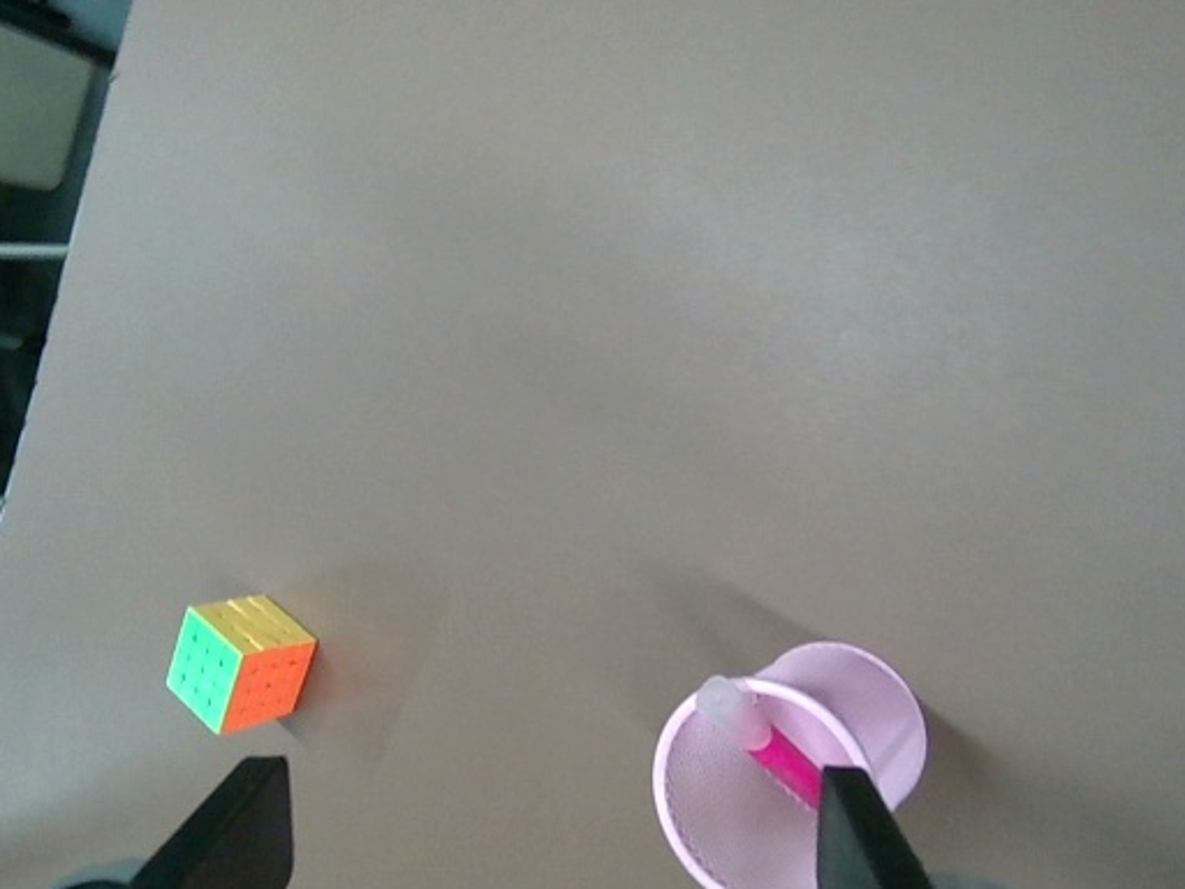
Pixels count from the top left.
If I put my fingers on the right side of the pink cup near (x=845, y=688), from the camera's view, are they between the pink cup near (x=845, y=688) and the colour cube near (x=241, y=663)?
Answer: no
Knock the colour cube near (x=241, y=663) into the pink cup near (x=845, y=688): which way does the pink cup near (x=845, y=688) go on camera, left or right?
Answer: right
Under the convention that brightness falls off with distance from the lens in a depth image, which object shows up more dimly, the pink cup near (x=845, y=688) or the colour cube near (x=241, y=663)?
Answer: the colour cube
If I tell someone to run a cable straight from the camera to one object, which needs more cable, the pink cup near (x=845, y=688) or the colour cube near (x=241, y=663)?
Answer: the colour cube
